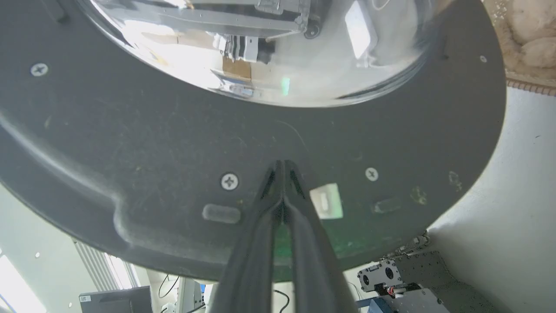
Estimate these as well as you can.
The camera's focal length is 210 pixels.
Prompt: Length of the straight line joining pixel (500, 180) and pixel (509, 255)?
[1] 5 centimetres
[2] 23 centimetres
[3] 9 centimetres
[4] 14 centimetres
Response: 4

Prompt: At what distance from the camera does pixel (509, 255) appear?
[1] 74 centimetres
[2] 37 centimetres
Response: 2

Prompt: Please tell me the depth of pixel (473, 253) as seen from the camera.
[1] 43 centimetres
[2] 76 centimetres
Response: 1

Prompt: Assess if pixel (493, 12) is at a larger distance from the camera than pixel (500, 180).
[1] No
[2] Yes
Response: 1

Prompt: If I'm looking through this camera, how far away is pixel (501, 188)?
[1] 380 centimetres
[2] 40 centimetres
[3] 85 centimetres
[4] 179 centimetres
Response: 2

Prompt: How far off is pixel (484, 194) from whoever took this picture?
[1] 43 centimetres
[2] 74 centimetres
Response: 1

